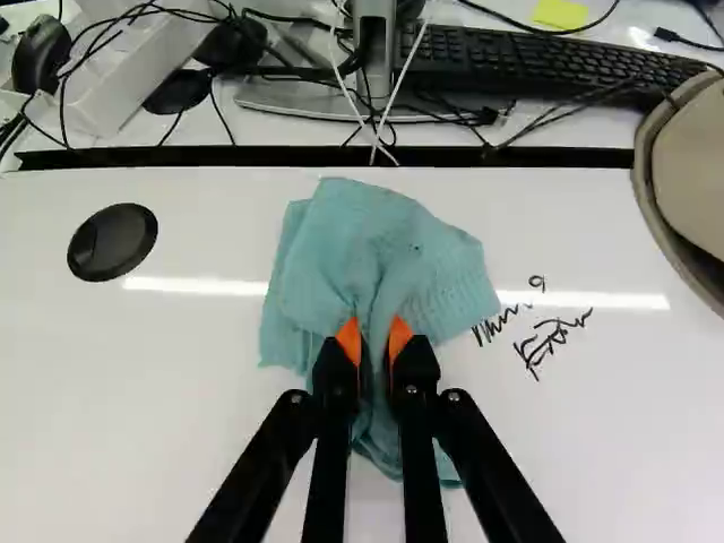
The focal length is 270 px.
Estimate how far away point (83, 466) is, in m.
0.195
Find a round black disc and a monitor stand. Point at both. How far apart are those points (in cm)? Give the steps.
Round black disc: at (111, 241), depth ≈ 26.4 cm
Monitor stand: at (376, 34), depth ≈ 25.9 cm
Gap across the image ≈ 33.2 cm
Depth gap = 26.4 − 25.9 = 0.5 cm
Distance = √(gap across the image² + depth gap²) = √(33.2² + 0.5²) = 33.2 cm
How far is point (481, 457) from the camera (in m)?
0.097
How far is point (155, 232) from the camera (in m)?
0.270
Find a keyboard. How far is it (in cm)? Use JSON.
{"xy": [532, 63], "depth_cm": 30.8}
